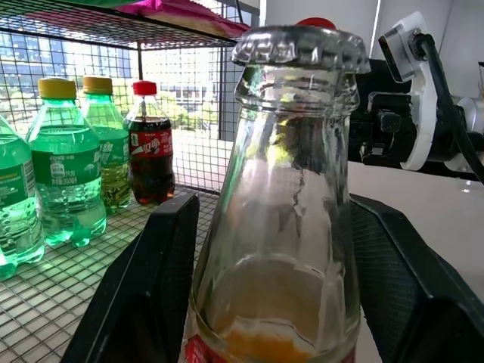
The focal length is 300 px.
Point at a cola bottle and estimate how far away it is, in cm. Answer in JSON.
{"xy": [148, 124], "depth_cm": 36.6}
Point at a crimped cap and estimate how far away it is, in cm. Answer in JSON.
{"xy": [295, 45], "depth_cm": 6.6}
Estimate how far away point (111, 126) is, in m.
0.335
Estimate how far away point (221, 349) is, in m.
0.074
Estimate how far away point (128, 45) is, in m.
0.395
